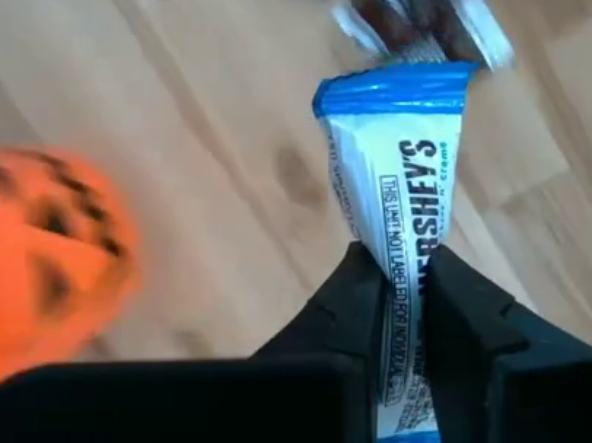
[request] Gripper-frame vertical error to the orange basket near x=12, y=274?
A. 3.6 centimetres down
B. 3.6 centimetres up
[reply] A
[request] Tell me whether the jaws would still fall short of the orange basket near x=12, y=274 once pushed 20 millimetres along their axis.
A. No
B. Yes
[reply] B
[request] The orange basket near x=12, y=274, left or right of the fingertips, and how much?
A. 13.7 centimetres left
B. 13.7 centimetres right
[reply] A
